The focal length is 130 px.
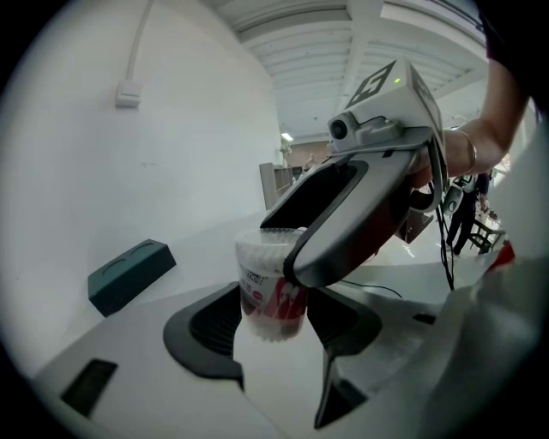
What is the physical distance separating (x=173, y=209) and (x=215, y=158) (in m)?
0.378

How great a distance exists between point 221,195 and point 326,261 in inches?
29.38

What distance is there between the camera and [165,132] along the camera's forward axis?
1.195 feet

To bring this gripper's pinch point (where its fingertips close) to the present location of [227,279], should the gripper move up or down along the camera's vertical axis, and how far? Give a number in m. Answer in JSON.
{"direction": "down", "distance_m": 0.078}

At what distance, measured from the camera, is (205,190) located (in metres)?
0.597

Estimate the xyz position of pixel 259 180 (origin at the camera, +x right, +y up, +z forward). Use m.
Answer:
(-0.138, 0.369, 1.184)

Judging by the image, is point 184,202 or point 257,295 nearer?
point 257,295

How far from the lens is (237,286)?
6.6 centimetres

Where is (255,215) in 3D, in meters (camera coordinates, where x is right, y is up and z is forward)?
(-0.102, 0.021, 0.691)

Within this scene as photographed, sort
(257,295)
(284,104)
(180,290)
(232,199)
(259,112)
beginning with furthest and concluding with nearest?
(284,104)
(259,112)
(232,199)
(180,290)
(257,295)

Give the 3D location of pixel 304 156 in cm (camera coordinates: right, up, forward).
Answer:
(111.3, 229.1, 434.7)

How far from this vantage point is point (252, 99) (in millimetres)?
996

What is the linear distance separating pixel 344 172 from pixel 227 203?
742 millimetres

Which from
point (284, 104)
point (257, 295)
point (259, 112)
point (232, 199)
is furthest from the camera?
point (284, 104)

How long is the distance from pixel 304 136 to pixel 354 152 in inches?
200.02

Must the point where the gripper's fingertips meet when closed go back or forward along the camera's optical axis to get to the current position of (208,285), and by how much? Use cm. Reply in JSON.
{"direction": "forward", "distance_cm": 13.8}

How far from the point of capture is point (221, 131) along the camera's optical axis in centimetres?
67.1

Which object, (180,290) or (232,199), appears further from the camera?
(232,199)

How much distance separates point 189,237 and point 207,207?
0.598 feet

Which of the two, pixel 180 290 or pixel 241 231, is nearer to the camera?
pixel 180 290

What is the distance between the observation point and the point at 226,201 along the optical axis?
0.746m

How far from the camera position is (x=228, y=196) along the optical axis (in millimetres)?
769

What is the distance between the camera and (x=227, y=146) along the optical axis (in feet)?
2.424

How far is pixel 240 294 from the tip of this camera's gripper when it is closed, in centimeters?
5.2

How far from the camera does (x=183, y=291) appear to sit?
229 millimetres

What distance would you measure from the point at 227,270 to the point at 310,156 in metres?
4.825

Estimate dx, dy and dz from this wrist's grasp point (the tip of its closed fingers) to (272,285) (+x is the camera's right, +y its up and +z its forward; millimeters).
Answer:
(-9, 24, -56)
